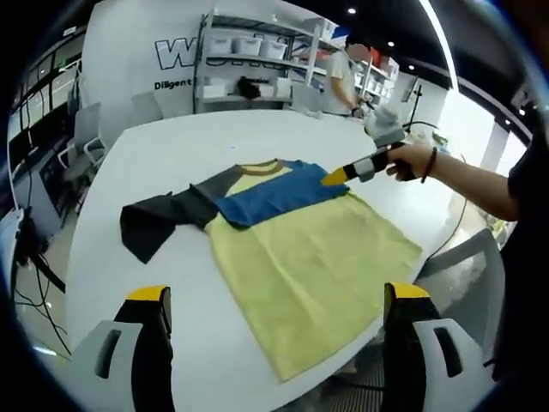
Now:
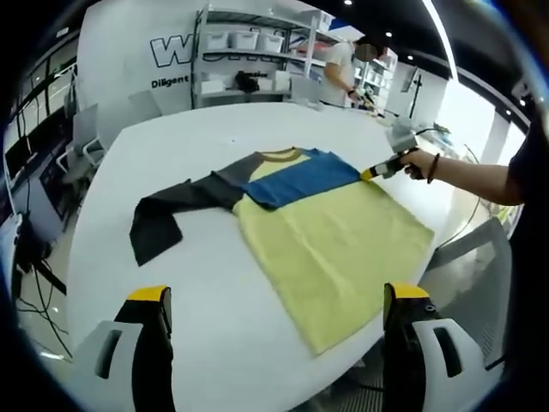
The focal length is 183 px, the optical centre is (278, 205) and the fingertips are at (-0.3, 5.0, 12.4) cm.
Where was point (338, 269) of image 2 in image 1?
[311, 292]
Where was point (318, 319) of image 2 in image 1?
[287, 346]
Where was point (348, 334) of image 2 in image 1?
[318, 361]
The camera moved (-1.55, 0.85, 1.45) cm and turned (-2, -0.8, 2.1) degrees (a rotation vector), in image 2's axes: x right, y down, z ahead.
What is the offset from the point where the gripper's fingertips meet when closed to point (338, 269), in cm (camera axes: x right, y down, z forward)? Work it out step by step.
In image 1: (311, 292)
Lens distortion: too large to triangulate
Estimated depth ~ 24.3 cm
Right of the camera ~ 8.6 cm
Down from the camera ~ 9.1 cm
From the fingertips = (right, down, depth) - fingertips = (8.6, 9.1, 24.3) - (-0.3, 5.0, 12.4) = (8.9, 4.1, 11.9) cm
Between the fingers? no
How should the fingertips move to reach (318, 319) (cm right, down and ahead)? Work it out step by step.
In image 1: (287, 346)
Lens distortion: too large to triangulate
Estimated depth ~ 18.6 cm
Right of the camera ~ 4.8 cm
Down from the camera ~ 13.8 cm
From the fingertips = (right, down, depth) - fingertips = (4.8, 13.8, 18.6) - (-0.3, 5.0, 12.4) = (5.1, 8.8, 6.2) cm
Between the fingers? no
